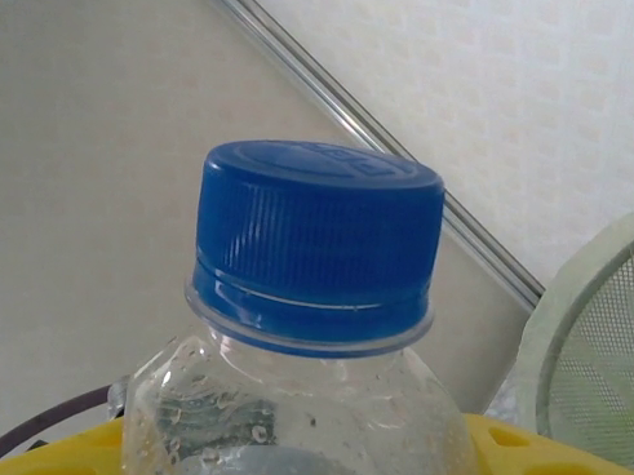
What's the camera's distance to point [140, 325]? Report lengths in meters. Number only.
0.682
Work out how much farther point [283, 16] lies from the camera than point [604, 399] does. Report lengths in meters. Number only.
0.430
Point [4, 36] or point [572, 74], farther from camera?
point [4, 36]
